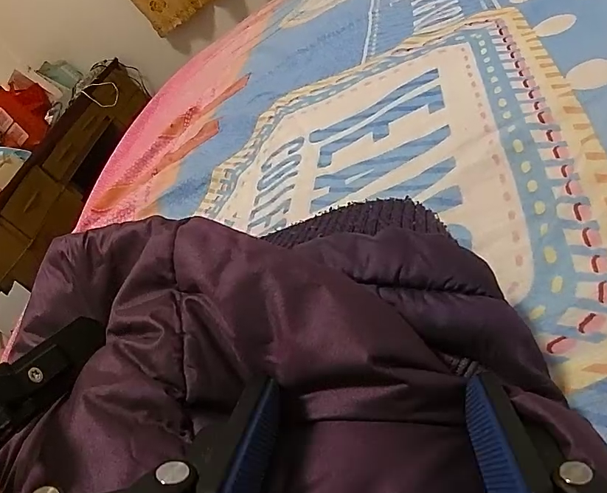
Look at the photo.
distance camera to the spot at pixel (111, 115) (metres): 1.920
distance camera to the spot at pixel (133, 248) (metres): 0.179
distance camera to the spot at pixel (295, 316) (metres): 0.130
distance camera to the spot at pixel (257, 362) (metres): 0.129
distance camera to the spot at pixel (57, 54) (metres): 2.023
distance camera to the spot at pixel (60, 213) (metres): 1.572
